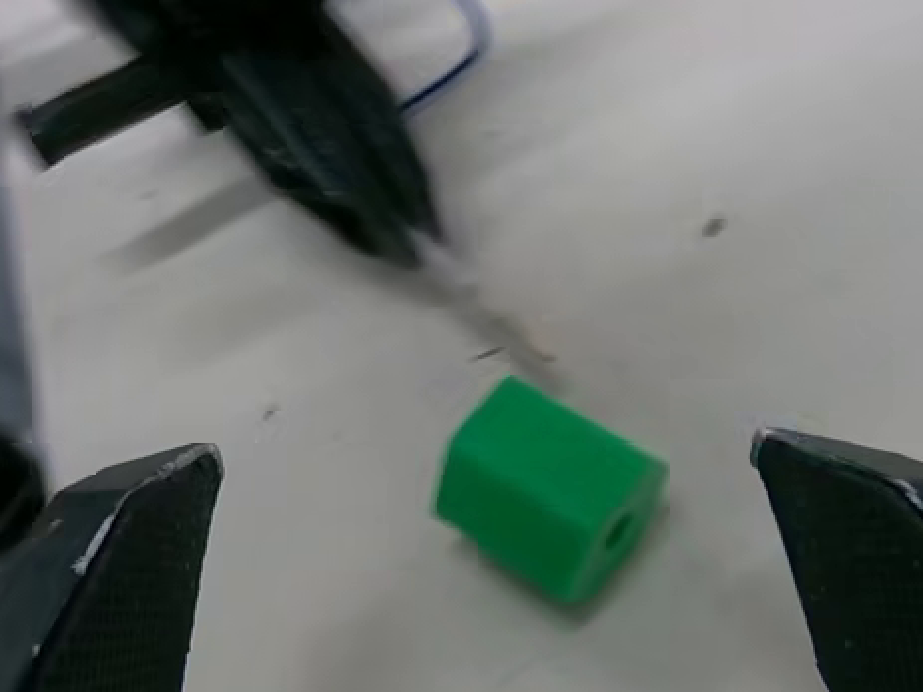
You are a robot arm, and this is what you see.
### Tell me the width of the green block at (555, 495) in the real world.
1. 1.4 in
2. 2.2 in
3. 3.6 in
1

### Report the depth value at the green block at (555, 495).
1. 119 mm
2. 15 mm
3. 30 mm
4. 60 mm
1

